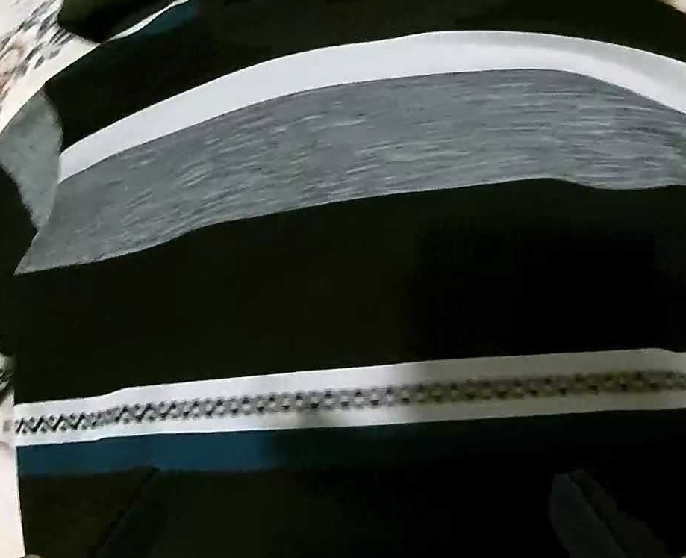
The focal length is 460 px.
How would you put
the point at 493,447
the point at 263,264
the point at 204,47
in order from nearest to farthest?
the point at 493,447 < the point at 263,264 < the point at 204,47

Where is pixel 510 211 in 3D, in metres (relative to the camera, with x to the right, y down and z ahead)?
(0.064, -0.027, 0.169)

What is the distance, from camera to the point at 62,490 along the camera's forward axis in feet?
0.596

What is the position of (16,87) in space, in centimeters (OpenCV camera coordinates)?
(-31.0, -19.3, 32.8)

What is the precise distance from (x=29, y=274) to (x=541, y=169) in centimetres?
27.3

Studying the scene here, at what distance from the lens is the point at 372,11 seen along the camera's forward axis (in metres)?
0.218

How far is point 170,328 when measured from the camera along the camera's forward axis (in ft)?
0.625

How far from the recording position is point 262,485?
163mm

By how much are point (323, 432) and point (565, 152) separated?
0.487ft

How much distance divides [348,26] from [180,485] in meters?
0.235

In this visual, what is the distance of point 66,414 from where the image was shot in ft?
0.630

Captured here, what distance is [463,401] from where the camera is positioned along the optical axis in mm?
154

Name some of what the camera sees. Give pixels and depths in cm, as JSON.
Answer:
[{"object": "striped sweater", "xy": [399, 275], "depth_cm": 17.2}]

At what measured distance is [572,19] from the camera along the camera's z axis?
19.0cm

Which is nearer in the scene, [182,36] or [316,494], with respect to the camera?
[316,494]

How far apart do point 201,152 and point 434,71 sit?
11.7 centimetres

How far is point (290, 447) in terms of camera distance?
0.165 m

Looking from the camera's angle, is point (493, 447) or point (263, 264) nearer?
point (493, 447)
